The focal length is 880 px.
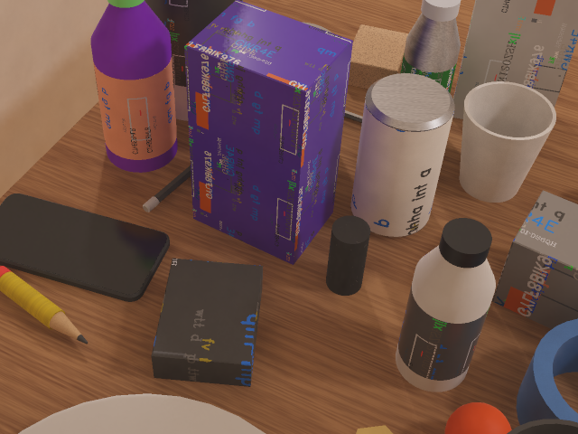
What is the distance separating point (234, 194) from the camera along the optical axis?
675 millimetres

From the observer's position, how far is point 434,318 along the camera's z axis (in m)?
0.565

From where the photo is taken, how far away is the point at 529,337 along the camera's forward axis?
65.7cm

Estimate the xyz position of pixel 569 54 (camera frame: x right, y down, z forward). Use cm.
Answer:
(23.7, -13.7, 75.2)

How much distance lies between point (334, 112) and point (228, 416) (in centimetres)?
22.7

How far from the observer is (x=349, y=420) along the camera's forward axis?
0.602 meters

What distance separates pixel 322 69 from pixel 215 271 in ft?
0.563

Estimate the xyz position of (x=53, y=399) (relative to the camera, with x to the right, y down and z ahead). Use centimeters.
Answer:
(-16.3, 12.6, 60.2)

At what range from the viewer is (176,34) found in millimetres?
741

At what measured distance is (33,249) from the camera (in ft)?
2.242

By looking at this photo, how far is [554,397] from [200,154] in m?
0.303

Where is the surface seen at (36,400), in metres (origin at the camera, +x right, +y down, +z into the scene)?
(-0.175, 0.127, 0.601)

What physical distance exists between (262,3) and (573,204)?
43.8 centimetres

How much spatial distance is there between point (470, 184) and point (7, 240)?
1.262 feet

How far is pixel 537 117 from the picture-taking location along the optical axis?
0.733m

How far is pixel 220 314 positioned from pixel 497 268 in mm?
229

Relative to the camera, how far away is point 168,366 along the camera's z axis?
0.605 metres

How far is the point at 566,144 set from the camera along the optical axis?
809 mm
